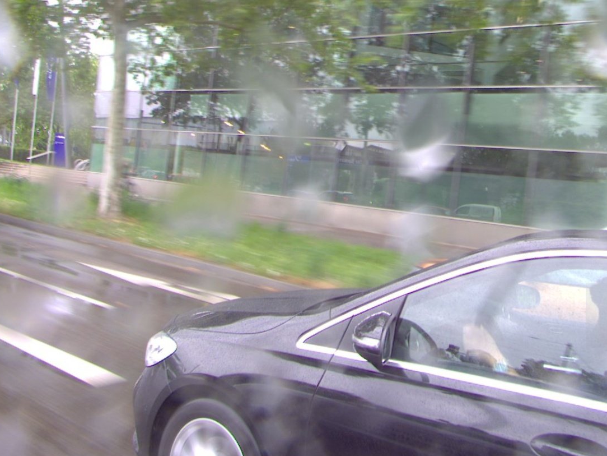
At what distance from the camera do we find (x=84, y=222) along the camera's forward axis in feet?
46.1

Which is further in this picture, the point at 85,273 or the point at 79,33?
the point at 79,33

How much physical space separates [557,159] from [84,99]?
57.8 meters

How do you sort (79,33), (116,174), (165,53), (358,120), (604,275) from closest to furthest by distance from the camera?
(604,275), (116,174), (79,33), (165,53), (358,120)

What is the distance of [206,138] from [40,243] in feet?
52.7

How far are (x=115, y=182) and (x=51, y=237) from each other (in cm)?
294

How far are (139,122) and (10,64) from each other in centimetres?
615

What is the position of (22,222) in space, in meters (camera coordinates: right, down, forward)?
(-6.72, -0.15, 14.35)

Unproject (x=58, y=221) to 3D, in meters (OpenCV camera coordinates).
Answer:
(-5.78, -0.18, 14.09)

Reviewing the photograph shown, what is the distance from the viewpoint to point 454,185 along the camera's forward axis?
1877 cm

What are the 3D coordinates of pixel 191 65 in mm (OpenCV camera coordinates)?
(-3824, -5425, 19678)

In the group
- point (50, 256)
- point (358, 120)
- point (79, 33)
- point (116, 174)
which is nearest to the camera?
point (50, 256)

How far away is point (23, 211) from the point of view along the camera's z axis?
15.5m

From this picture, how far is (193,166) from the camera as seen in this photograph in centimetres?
4708

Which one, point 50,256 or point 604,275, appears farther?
point 50,256

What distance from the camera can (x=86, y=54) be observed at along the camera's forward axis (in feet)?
70.6

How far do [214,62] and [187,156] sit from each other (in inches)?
1136

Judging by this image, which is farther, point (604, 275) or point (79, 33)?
point (79, 33)

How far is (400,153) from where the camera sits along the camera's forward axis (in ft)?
66.4

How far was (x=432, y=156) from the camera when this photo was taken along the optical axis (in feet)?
96.4

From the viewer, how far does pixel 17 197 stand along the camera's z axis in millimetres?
17622

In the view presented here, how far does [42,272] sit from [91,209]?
345 inches

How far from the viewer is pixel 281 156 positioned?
36.0 meters
